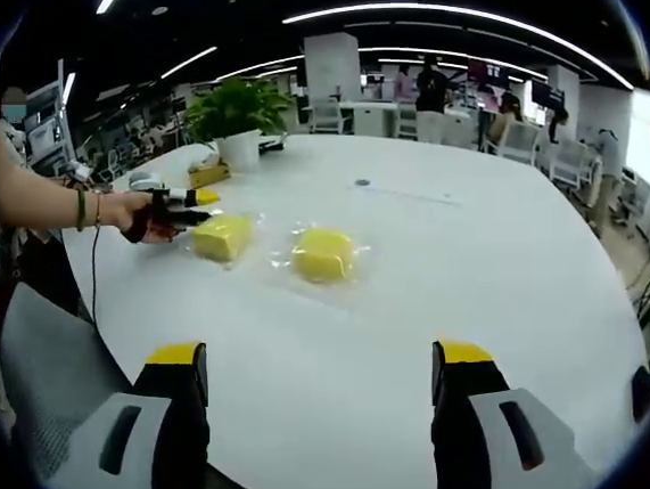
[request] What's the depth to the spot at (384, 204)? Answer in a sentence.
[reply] In this image, the depth of the spot at (384, 204) is roughly 48.4 cm.
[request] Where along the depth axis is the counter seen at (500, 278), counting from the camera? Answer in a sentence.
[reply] By my estimate, the counter seen at (500, 278) is 28.6 cm from the camera.
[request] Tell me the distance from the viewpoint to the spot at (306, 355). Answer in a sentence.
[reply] The distance from the camera to the spot at (306, 355) is 23.3 cm.
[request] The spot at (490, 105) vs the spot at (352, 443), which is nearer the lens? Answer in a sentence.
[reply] From the camera's viewpoint, the closer of the spot at (490, 105) and the spot at (352, 443) is the spot at (352, 443).
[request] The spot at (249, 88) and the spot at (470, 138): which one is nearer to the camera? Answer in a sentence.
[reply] Comparing the spot at (249, 88) and the spot at (470, 138), the smaller distance from the camera belongs to the spot at (249, 88).
